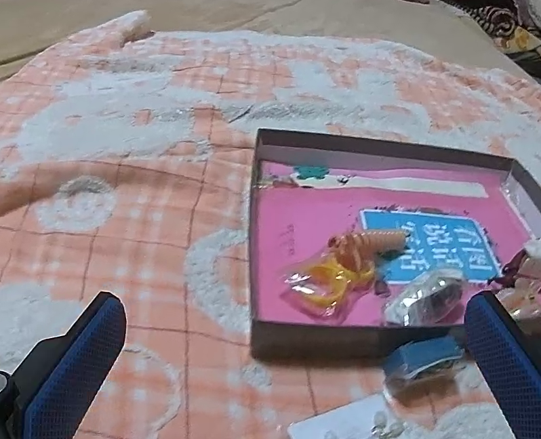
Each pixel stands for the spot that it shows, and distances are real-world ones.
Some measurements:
**Quick check: how far is the point at (403, 5) from the point at (164, 299)? Use a full sentence.**
The Euclidean distance from the point at (403, 5) to the point at (164, 299) measures 1.340m.

**the point at (164, 299) further than 0.2m from cam
Return a boolean.**
true

**How far is the point at (403, 5) from me, looking through this camera? Use a full sentence.**
In camera coordinates, the point at (403, 5) has a depth of 1.235m.

**i need the depth for the point at (34, 215)
Use a full sentence.**
Relative to the camera, the point at (34, 215) sits at a depth of 0.325m.

**What's the distance to the point at (95, 380) from the camera position? Use a full sentence.**
Seen from the camera, the point at (95, 380) lies at a depth of 0.091m.

**What depth would a depth sensor at the camera report for the point at (524, 281)? Use a full sentence.**
The depth at the point at (524, 281) is 0.277m.

**closest to cam between the point at (520, 5) and the point at (206, 293)? Use a full sentence.**
Measured from the camera, the closer of the point at (520, 5) and the point at (206, 293) is the point at (206, 293).

**Now find how far the point at (95, 380) is from the point at (524, 281). Use a full sentence.**
The vector from the point at (524, 281) to the point at (95, 380) has a length of 0.301m.

